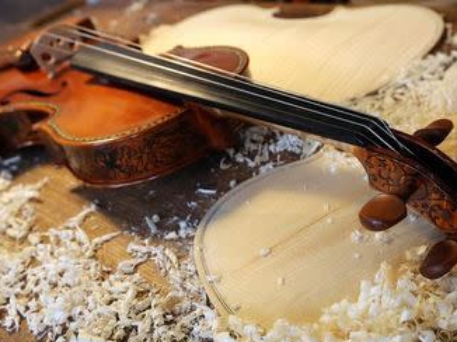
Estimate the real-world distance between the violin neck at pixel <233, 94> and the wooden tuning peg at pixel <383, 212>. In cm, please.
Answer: 13.0 cm.
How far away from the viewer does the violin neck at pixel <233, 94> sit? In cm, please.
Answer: 49.5 cm.
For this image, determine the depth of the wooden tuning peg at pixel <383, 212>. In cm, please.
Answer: 41.6 cm.
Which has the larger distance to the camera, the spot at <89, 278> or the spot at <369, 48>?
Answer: The spot at <369, 48>.
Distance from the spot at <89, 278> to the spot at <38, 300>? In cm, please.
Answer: 3.3 cm.
